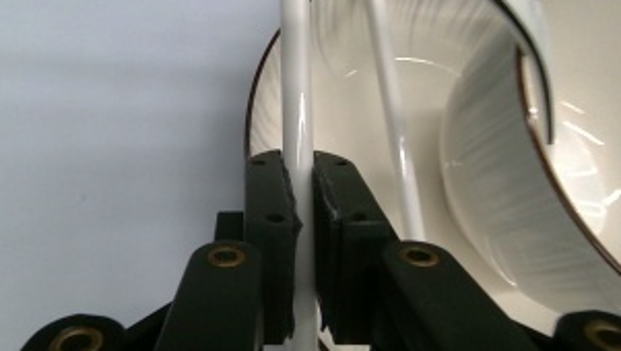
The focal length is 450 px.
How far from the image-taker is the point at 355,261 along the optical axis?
7.9 cm

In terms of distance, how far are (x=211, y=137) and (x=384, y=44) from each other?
8.6 centimetres

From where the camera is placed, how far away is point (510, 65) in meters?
0.130

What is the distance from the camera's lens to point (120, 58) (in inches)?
6.44

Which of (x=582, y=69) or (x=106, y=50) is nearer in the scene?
(x=106, y=50)

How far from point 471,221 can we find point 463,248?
41 mm

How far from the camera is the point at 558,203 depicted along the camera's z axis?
0.116 metres

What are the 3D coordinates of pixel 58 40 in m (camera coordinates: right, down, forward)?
(-0.092, -0.050, 0.157)

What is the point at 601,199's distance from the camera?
0.611 ft

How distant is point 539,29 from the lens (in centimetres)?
12.4

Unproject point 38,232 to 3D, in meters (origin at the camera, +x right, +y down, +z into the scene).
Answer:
(-0.085, 0.018, 0.131)

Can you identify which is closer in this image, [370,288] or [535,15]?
[370,288]

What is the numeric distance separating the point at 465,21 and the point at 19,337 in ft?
0.704

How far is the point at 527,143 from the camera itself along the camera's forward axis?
120 mm

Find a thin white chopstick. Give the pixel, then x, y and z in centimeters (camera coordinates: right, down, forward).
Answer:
[296,65], at (-0.4, -2.7, 11.3)

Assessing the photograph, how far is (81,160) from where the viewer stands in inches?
5.70

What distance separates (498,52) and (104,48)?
0.135m

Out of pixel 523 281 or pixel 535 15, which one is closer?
pixel 535 15
